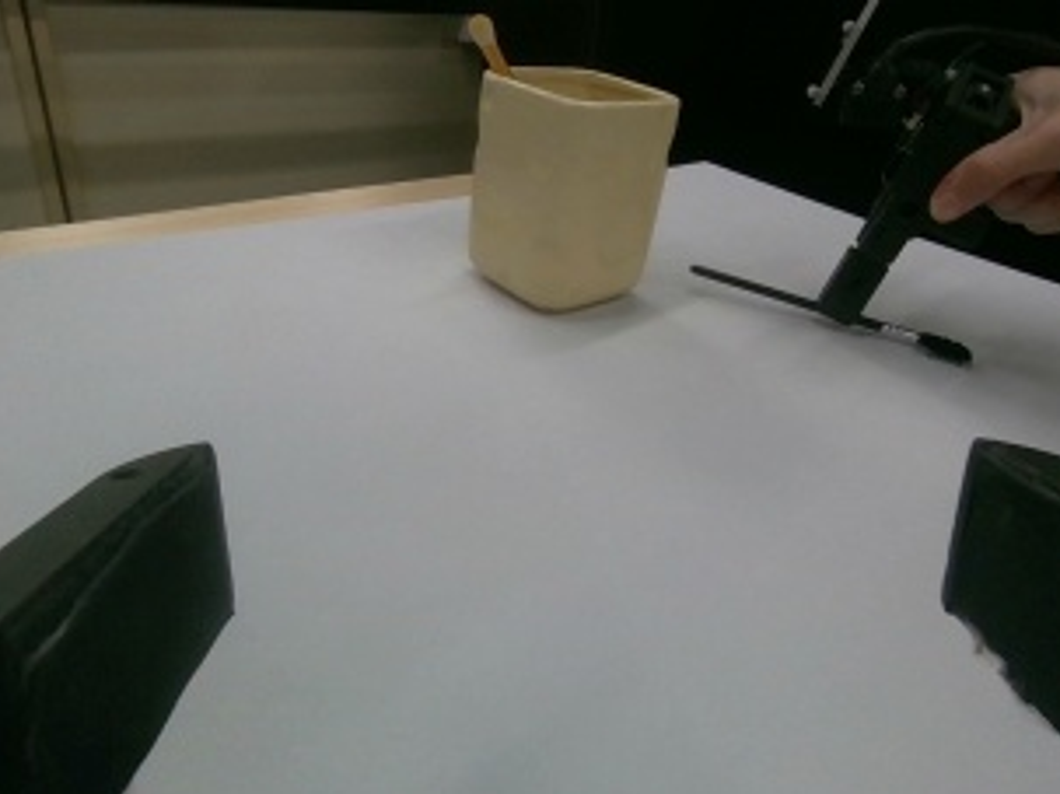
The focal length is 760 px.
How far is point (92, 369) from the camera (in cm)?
31.5
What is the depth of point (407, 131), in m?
1.75
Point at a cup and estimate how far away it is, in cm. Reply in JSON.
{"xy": [575, 124], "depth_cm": 35.0}
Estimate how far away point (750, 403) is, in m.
0.36
